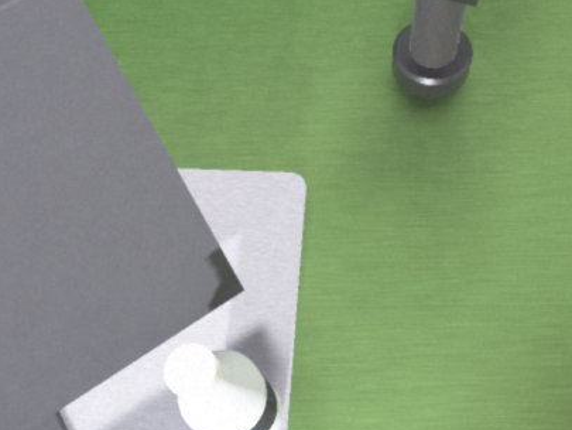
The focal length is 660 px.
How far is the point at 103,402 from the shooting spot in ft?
2.040

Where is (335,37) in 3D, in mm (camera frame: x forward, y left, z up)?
(758, -58, 206)

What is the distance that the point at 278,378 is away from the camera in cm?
61.3

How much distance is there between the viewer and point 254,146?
28.05 inches

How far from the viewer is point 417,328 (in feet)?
2.032

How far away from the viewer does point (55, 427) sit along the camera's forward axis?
0.608 metres

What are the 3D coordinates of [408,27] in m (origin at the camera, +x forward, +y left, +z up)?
(0.711, -0.135, 0.206)

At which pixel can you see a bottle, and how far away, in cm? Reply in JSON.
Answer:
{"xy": [223, 395], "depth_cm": 42.6}

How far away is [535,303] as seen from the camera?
61.6 centimetres

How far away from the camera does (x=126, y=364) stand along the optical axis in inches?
21.78

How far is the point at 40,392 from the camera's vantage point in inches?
19.64
